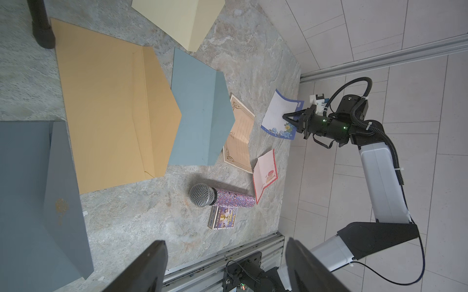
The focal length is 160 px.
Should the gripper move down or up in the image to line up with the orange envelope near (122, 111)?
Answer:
Up
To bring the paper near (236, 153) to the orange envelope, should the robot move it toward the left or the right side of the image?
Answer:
Left
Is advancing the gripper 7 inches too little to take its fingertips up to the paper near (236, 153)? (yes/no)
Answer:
Yes
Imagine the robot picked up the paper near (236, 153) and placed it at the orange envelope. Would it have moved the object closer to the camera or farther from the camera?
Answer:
Closer
